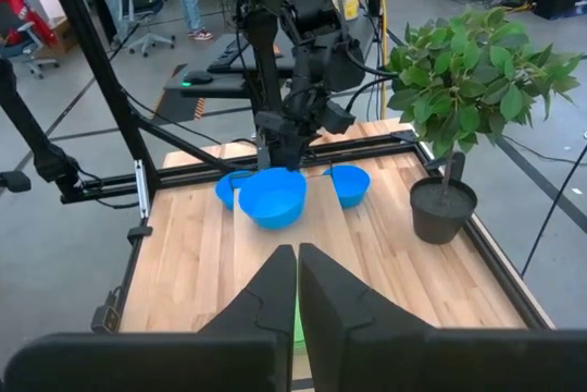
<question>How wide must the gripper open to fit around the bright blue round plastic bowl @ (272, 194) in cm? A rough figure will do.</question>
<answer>roughly 11 cm</answer>
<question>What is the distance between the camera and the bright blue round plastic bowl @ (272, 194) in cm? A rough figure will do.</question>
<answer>That's 64 cm.</answer>
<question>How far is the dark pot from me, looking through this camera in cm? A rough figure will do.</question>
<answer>Its depth is about 66 cm.</answer>
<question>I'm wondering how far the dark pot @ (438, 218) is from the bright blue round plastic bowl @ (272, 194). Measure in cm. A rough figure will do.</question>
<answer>Around 31 cm, point to point.</answer>
